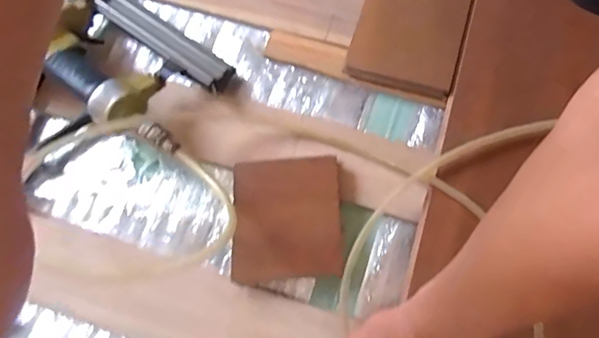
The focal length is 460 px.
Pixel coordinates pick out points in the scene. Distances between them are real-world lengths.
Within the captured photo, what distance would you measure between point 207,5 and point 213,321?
1.254ft

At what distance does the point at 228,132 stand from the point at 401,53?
0.739 ft

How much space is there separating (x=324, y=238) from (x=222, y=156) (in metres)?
0.15

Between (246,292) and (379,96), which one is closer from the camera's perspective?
(246,292)

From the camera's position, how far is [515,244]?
0.25 meters

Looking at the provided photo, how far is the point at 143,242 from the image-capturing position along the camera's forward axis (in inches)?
20.78

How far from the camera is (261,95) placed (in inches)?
22.10

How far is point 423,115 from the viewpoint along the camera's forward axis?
525 mm

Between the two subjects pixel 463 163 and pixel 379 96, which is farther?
pixel 379 96

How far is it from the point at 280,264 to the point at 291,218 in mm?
48

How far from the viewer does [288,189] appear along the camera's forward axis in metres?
0.49

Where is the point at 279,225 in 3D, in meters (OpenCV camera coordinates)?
(-0.018, 0.056, 0.477)

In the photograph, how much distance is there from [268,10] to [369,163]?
0.814 ft

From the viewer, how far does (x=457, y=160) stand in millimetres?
474

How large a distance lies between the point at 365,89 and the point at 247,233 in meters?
0.22

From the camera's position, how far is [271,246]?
0.47 m

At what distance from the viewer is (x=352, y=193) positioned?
0.51 m

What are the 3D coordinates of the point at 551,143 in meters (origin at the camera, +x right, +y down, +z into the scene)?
(0.141, -0.014, 0.240)

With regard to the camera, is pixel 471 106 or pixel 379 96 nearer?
pixel 471 106

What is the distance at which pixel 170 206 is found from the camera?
534 mm

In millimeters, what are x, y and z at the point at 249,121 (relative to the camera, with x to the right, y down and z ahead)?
(-56, -56, 548)
